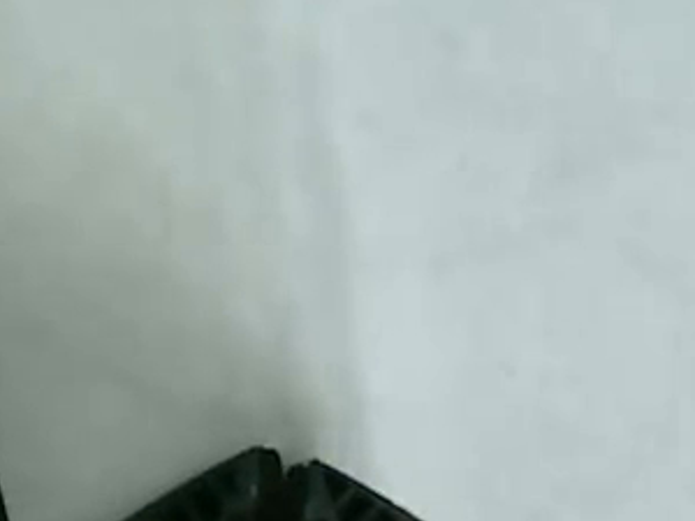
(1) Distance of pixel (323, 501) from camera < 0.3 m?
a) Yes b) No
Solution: a
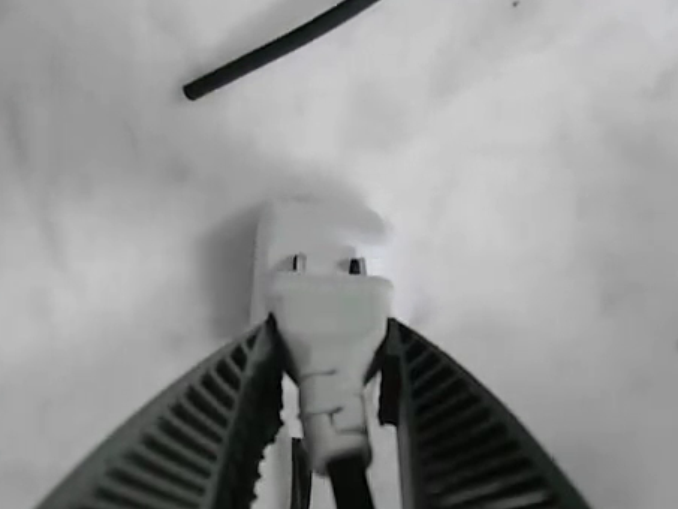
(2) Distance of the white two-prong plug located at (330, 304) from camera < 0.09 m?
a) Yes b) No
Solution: b
